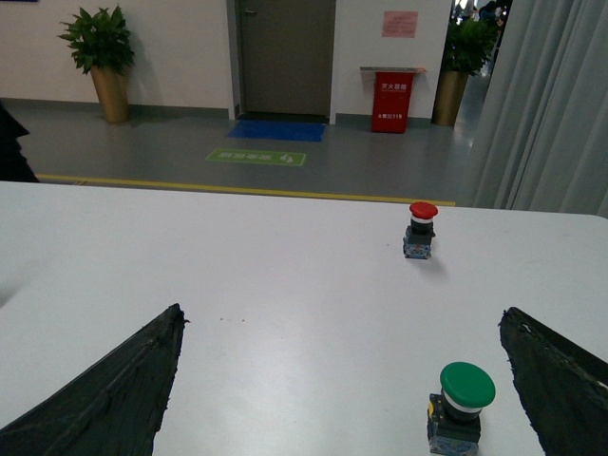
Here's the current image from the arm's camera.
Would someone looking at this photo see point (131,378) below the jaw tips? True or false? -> True.
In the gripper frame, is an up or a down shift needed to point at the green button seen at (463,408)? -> down
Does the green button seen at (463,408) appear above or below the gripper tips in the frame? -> Below.
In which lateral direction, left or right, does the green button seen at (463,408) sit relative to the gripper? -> right
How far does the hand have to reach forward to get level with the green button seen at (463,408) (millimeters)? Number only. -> 89
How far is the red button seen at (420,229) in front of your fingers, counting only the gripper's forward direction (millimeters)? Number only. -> 367
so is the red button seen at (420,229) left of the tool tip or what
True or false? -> False.
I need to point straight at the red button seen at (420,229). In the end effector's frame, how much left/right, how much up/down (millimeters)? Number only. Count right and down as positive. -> 146, 181
